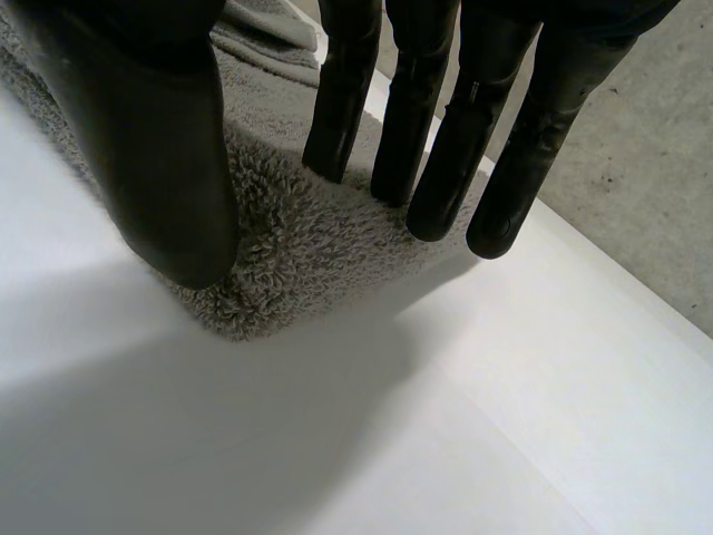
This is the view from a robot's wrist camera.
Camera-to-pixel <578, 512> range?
6.1 inches.
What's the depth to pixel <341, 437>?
5.1 inches.
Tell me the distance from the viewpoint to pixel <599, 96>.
23.1 inches.
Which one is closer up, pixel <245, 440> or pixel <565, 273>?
Pixel <245, 440>.
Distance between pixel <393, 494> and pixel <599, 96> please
25.1 inches.
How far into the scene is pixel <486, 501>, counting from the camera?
5.4 inches.
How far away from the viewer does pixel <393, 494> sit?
4.7 inches.
